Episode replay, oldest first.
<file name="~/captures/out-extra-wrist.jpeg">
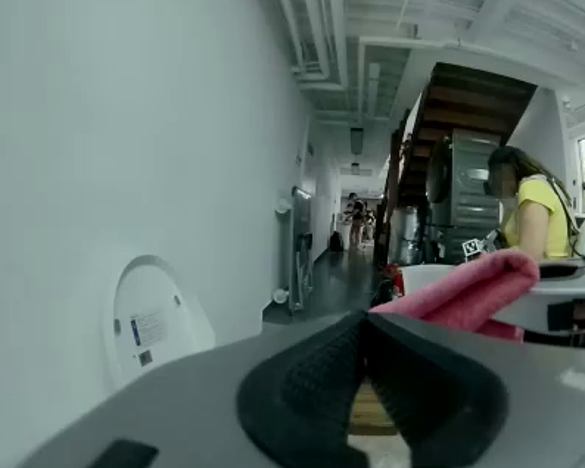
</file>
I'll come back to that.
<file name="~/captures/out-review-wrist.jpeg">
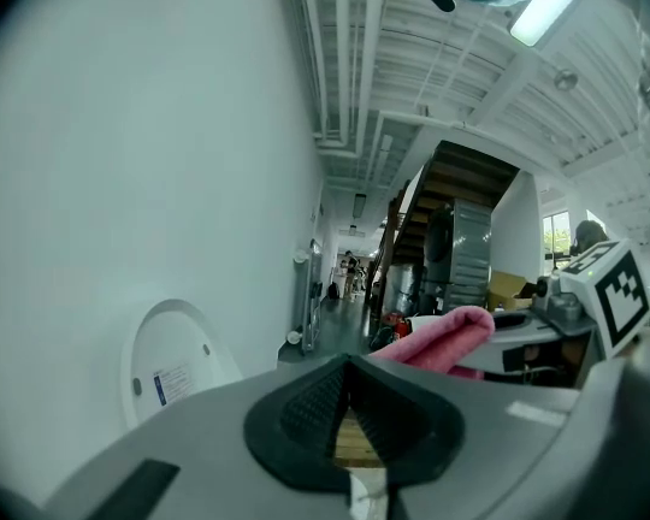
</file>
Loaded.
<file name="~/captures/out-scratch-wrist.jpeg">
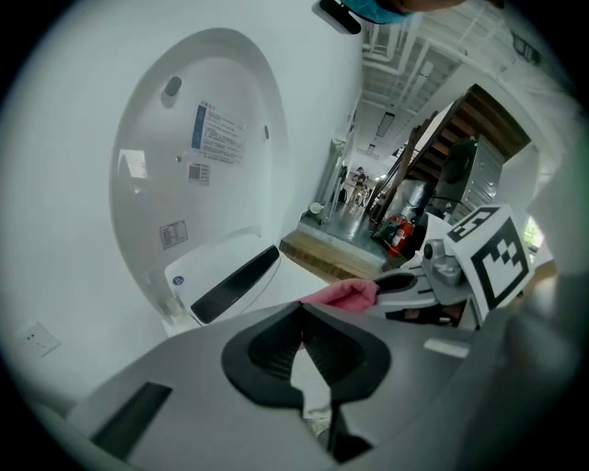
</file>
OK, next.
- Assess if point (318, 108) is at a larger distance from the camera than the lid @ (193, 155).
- Yes
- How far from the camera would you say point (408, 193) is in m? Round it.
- ~1.8 m
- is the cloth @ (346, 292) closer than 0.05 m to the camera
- No
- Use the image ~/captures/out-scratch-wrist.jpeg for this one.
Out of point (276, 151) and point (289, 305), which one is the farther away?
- Point (276, 151)
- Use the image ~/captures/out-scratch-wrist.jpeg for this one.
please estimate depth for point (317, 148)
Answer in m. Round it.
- ~1.0 m
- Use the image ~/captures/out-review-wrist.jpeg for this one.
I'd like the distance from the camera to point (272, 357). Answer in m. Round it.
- ~1.4 m
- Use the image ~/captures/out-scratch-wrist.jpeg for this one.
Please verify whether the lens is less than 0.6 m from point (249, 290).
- Yes
